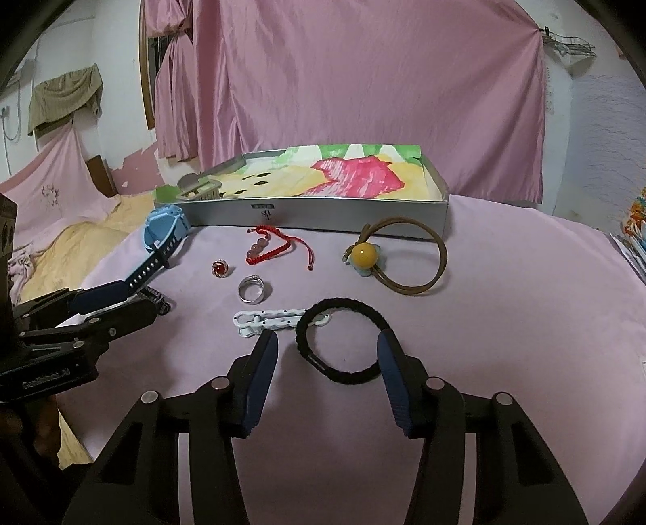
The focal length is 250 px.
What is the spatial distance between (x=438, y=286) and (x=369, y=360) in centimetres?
7.9

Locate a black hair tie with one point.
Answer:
[352, 377]

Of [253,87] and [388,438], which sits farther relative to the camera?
[253,87]

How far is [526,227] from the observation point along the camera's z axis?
0.744ft

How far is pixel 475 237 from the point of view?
0.213m

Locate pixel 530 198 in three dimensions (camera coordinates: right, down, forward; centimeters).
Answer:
(97.0, -34.6, 83.0)

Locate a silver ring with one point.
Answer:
[252, 288]

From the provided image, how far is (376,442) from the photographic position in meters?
0.091

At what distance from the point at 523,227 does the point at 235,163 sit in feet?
1.601

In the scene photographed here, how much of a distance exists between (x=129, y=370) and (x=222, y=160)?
101.0 centimetres

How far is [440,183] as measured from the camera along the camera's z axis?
0.789ft

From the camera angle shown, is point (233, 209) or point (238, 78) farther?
point (238, 78)

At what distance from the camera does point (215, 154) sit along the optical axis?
96.2 cm

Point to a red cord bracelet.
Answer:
(268,246)

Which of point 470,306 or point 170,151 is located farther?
point 170,151

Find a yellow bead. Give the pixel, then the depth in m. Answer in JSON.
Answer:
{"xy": [363, 255], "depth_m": 0.166}

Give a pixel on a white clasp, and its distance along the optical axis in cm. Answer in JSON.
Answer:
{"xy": [271, 319], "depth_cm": 14.9}

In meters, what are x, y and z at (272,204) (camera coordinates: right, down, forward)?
(-0.047, -0.061, 0.214)

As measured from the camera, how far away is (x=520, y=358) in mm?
110

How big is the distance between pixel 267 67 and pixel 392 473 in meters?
1.183

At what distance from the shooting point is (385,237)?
21.7 cm

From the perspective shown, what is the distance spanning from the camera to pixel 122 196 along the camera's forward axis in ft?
5.373

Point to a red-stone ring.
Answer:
(220, 268)
